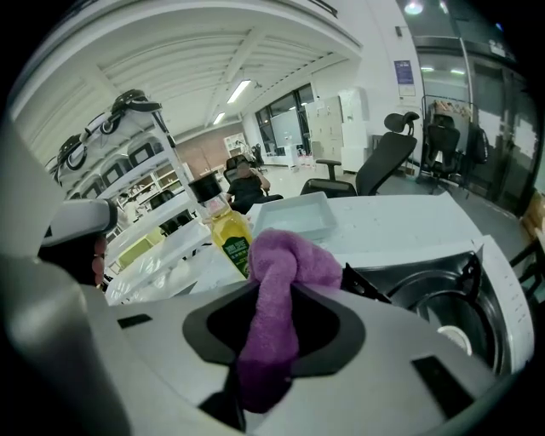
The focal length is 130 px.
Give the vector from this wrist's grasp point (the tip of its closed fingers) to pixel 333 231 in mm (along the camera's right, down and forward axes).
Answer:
(140, -25, 176)

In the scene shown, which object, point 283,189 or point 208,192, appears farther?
point 283,189

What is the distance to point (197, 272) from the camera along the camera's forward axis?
4.769ft

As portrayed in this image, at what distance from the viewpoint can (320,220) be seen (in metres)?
0.320

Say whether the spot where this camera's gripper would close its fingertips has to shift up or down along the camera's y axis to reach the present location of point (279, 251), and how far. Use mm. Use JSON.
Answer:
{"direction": "up", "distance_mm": 26}

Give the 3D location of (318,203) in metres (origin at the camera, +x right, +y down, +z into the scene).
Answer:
(0.128, -0.048, 0.370)

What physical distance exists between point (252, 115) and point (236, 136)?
1133mm

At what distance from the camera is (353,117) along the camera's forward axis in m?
1.821

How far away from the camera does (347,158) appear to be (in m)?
2.327

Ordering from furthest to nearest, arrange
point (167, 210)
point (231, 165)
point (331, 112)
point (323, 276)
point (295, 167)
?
point (295, 167) > point (331, 112) > point (231, 165) > point (167, 210) > point (323, 276)

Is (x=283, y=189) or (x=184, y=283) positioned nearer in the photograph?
(x=184, y=283)

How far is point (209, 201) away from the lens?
136 millimetres

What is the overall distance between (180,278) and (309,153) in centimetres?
458.4

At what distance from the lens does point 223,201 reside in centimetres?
15.0

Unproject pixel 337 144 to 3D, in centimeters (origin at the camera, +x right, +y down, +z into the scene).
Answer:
(132.4, -160.7, 237.9)

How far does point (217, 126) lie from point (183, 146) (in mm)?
1664

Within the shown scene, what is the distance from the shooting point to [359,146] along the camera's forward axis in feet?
6.562

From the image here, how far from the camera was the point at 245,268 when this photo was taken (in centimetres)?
19.5

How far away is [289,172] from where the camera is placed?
393.1cm

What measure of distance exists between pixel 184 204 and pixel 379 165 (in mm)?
1461

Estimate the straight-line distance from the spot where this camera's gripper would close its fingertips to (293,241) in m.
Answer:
0.040

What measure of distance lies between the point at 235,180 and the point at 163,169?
5.068 m

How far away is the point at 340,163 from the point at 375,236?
1.075 m

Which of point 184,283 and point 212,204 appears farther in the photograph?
point 184,283

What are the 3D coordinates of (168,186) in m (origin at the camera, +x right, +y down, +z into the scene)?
(-4.558, -1.365, 4.424)

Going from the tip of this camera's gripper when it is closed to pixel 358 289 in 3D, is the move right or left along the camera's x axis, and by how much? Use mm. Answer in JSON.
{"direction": "right", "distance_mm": 89}

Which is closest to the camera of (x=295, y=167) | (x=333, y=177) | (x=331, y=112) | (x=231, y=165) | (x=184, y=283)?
(x=333, y=177)
